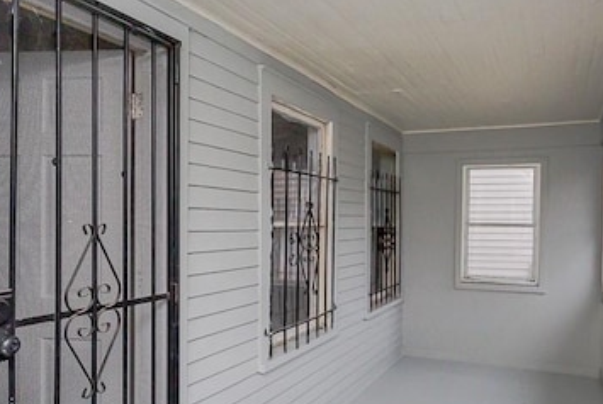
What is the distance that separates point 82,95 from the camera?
2.22 meters

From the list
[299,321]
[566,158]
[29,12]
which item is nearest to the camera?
[29,12]

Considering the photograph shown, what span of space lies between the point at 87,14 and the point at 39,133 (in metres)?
0.47

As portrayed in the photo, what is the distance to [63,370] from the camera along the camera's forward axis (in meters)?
2.22

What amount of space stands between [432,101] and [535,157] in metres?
1.63

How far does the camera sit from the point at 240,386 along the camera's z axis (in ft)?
9.74

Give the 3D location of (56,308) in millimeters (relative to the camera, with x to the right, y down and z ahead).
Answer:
(-827, 362, 1884)

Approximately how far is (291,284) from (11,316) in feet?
7.47

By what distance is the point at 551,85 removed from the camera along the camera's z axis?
165 inches

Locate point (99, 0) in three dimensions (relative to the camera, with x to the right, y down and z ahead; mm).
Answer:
(-739, -730, 2132)

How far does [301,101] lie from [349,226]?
127 cm

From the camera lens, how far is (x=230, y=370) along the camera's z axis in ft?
9.43

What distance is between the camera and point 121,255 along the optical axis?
2.27 metres

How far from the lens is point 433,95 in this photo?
455 centimetres

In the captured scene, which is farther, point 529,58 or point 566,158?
point 566,158

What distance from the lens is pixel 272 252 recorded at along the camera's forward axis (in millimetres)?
3508

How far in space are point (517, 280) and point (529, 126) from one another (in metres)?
1.57

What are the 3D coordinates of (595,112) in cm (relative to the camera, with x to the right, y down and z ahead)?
(264, -79, 512)

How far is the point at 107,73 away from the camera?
7.69 ft

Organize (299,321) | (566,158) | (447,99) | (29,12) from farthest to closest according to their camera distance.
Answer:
(566,158)
(447,99)
(299,321)
(29,12)

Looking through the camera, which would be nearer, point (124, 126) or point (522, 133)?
point (124, 126)

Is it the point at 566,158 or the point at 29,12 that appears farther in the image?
the point at 566,158

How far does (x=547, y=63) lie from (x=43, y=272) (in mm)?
3137
